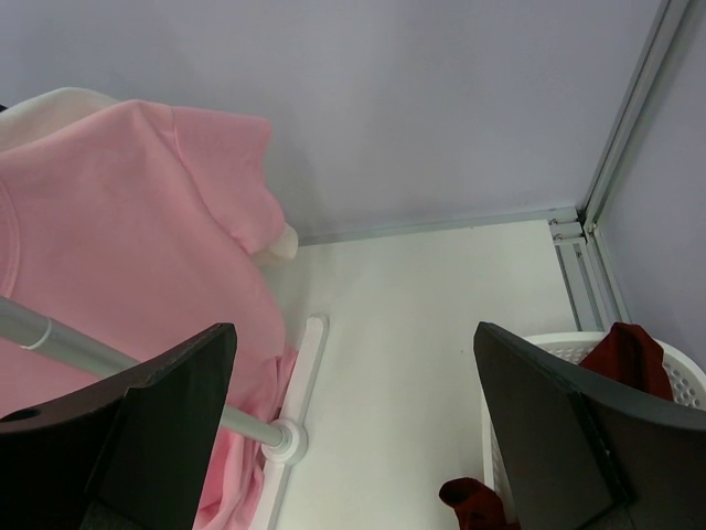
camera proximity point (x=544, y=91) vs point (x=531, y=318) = point (x=544, y=91)
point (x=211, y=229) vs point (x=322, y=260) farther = point (x=322, y=260)
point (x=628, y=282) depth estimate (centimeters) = 63
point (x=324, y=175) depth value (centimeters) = 65
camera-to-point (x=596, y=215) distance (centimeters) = 69
